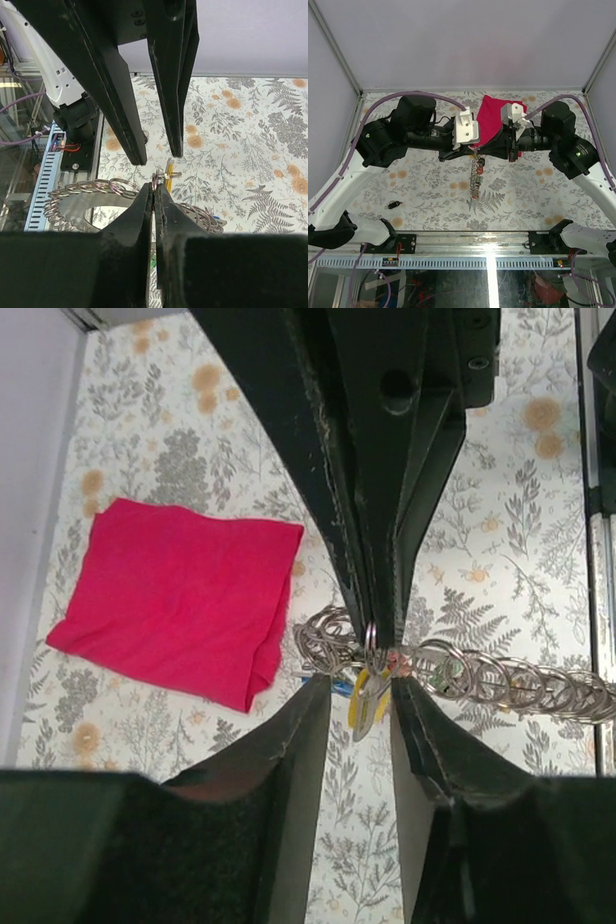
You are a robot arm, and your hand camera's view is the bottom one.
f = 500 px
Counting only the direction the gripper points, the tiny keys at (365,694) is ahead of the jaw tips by 0.007 m.
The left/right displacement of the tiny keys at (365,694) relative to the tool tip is 0.003 m to the right.
